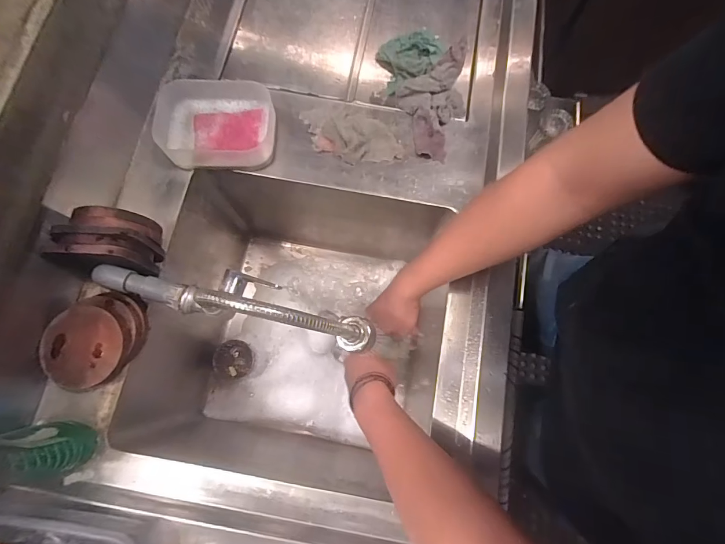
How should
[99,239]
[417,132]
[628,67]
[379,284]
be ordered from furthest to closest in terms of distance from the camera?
[628,67]
[379,284]
[417,132]
[99,239]

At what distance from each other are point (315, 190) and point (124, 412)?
50.8 centimetres

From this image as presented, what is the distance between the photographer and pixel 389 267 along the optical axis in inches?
33.07

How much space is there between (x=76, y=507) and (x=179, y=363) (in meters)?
0.32

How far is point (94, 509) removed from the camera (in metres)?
0.43

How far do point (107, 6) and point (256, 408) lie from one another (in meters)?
0.67

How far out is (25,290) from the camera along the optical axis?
47.8 cm

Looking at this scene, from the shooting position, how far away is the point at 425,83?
0.57 m

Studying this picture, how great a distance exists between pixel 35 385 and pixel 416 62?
0.70 metres

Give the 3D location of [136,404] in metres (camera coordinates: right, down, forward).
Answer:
(-0.403, 0.237, 0.670)

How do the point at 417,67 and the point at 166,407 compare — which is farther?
the point at 166,407

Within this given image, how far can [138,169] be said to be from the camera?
55.8cm

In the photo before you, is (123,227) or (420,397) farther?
(420,397)

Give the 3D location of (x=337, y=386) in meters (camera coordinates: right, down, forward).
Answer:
(-0.051, 0.232, 0.758)

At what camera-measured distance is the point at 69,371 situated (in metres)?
0.45

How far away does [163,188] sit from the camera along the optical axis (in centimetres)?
57.4

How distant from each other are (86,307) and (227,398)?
1.210 feet

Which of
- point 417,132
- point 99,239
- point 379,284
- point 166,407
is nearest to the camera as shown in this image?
point 99,239

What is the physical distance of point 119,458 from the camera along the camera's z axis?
0.46m

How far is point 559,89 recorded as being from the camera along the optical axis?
1605mm

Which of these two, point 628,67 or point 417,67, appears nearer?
point 417,67

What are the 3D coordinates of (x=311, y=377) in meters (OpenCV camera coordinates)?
(-0.103, 0.215, 0.766)

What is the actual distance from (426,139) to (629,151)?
0.31 meters
